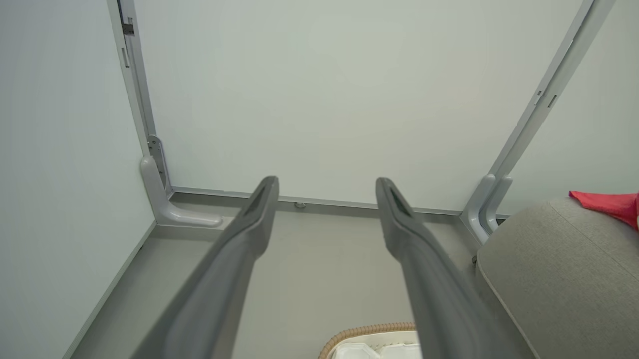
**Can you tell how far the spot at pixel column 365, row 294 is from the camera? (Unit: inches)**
24.8 in

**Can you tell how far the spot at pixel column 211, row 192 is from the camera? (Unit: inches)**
29.4 in

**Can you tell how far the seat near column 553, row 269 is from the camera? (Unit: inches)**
16.8 in

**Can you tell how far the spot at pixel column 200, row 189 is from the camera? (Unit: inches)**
29.1 in

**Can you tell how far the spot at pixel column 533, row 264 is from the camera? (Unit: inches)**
18.3 in

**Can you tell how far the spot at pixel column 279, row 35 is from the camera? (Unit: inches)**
20.6 in

